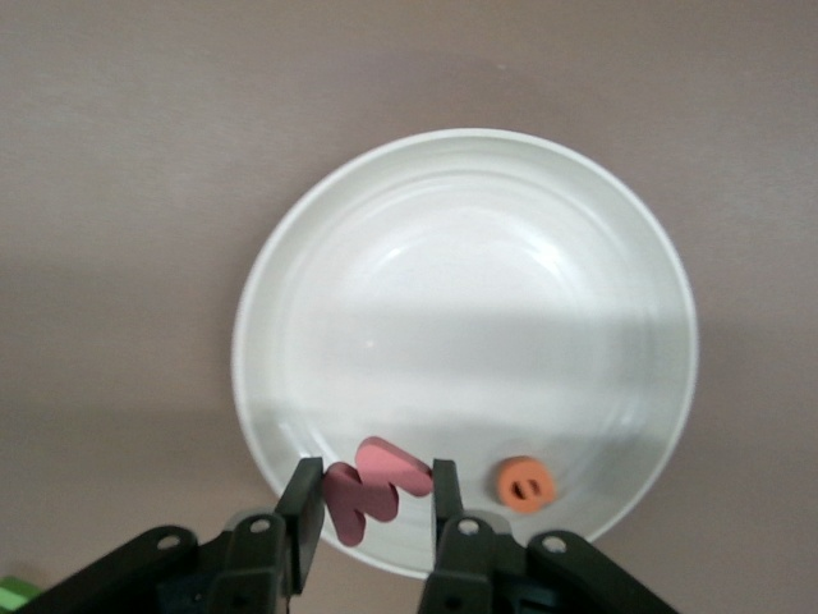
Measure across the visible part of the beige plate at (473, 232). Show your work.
True span ≈ 19.7 cm
Edge pixels: (245, 283), (695, 372)
Span in the image = √((695 − 245)² + (372 − 283)²) = 459 px
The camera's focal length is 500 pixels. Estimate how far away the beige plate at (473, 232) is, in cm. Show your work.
Depth = focal length × true span / span in the image = 500 × 19.7 / 459 = 21.5 cm
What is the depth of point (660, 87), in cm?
22.2
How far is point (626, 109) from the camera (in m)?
0.223
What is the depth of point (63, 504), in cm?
23.7
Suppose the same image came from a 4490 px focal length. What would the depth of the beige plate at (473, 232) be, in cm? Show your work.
Depth = focal length × true span / span in the image = 4490 × 19.7 / 459 = 192.7 cm
